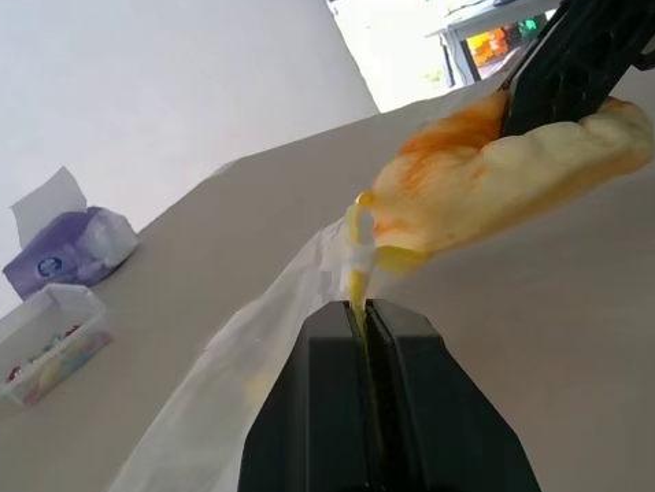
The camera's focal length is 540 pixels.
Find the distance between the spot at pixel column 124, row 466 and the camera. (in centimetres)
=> 26.3 cm.
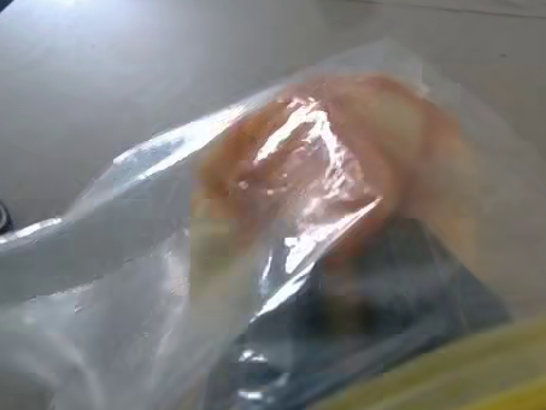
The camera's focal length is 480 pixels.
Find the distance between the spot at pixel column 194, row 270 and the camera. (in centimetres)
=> 18.9 cm.
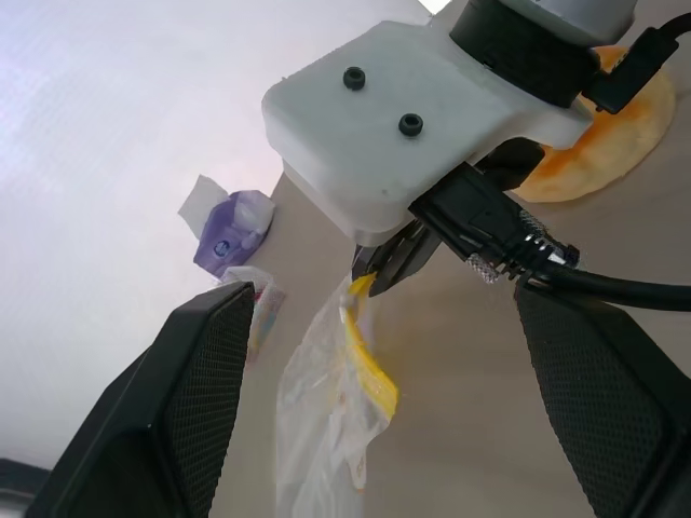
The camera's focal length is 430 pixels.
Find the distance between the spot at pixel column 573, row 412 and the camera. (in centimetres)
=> 7.8 cm.
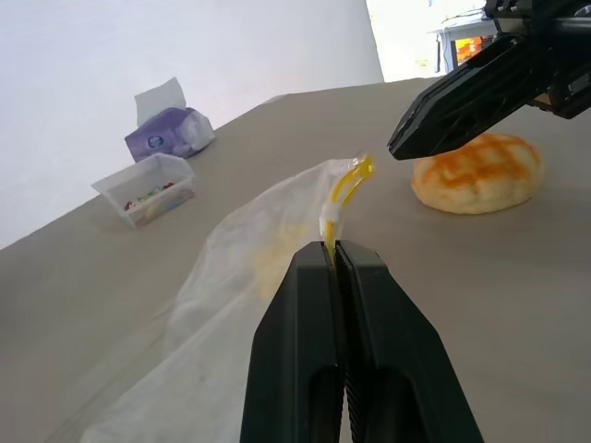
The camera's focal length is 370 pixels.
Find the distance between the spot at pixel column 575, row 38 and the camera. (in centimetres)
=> 14.3 cm.
